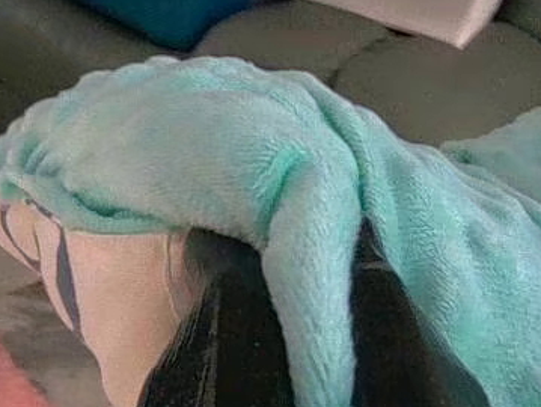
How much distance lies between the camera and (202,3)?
3.252 ft

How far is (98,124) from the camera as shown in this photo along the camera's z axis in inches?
5.15

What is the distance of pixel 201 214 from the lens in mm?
89

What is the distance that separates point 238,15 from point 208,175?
0.942 meters

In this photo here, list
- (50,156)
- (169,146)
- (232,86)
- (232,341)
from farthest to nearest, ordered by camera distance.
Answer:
(50,156)
(232,86)
(169,146)
(232,341)

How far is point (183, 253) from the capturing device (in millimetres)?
98

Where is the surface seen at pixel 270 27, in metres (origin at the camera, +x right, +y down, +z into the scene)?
(-0.001, -0.273, 0.950)

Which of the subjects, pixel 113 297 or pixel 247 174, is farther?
pixel 113 297

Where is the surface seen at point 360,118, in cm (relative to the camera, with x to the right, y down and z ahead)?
(1.7, -1.6, 11.7)

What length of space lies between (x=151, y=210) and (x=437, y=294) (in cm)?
4.9

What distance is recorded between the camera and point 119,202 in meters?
0.113

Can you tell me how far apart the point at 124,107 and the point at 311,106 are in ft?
0.128

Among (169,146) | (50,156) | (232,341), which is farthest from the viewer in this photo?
(50,156)

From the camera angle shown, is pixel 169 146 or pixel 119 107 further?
pixel 119 107

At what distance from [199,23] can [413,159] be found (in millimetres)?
951

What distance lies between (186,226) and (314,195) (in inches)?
1.10

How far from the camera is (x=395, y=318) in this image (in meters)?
0.067

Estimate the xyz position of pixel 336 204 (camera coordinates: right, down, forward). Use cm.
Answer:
(0.8, 0.0, 7.8)

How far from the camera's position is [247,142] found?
86mm

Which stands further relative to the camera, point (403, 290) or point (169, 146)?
point (169, 146)

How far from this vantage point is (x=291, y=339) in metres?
0.064

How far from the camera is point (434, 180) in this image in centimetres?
11.6

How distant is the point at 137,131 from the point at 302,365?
65mm
